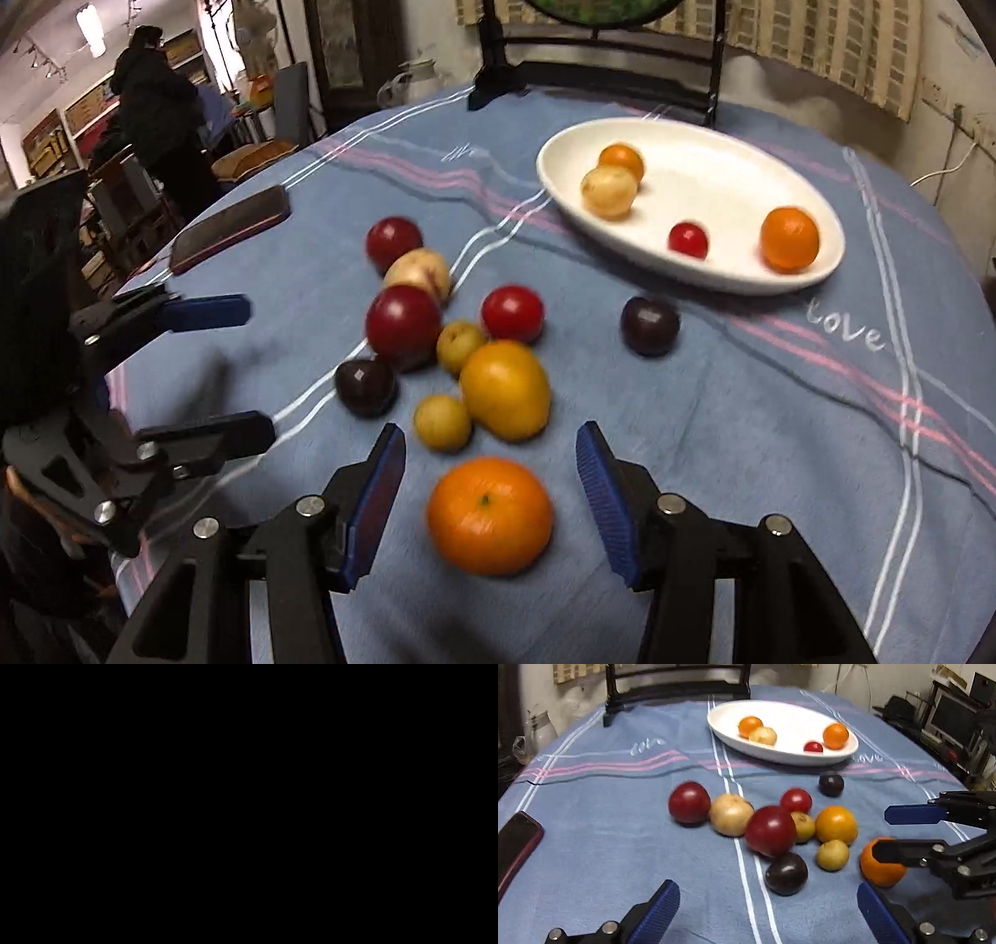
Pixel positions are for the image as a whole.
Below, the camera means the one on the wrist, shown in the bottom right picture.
Prompt: Width of the dark plum at (786, 874) please.
Response: about 1.1 inches

